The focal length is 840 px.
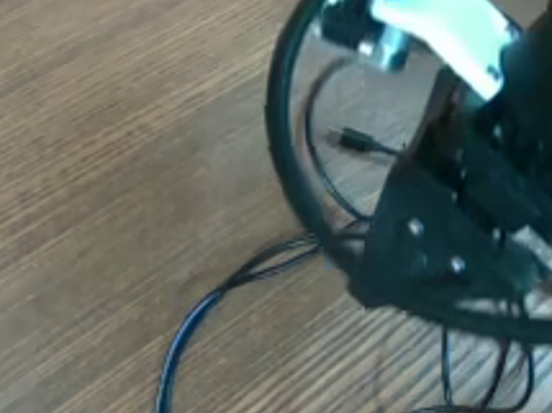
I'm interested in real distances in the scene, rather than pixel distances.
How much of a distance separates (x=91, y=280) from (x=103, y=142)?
67 mm

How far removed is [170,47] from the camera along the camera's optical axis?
17.05 inches

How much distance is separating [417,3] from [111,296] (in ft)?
0.644

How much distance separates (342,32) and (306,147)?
5.43 inches

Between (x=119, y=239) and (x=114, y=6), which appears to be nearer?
(x=119, y=239)

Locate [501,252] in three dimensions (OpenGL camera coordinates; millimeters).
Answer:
(80, -16, -288)

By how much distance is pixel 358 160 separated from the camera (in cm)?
44.3

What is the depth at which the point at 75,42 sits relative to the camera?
42.1cm

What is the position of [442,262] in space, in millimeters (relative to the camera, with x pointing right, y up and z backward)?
(62, -21, -301)

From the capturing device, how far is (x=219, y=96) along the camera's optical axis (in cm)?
43.3

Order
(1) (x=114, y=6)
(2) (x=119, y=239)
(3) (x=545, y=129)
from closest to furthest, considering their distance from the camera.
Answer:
(3) (x=545, y=129) → (2) (x=119, y=239) → (1) (x=114, y=6)

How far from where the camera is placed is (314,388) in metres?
0.406

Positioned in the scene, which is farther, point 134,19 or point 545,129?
point 134,19

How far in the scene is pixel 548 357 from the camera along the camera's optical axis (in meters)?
0.442

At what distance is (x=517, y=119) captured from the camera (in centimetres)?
28.7

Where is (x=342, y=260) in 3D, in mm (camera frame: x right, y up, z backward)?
(29, -23, -351)

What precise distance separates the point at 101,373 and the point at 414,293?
153mm

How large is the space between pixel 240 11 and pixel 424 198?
20.1 cm

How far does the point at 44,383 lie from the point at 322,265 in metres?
0.142

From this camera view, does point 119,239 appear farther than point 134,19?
No

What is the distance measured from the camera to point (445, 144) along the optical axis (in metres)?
0.282

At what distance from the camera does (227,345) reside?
401mm

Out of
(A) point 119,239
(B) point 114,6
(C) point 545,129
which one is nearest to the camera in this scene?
(C) point 545,129
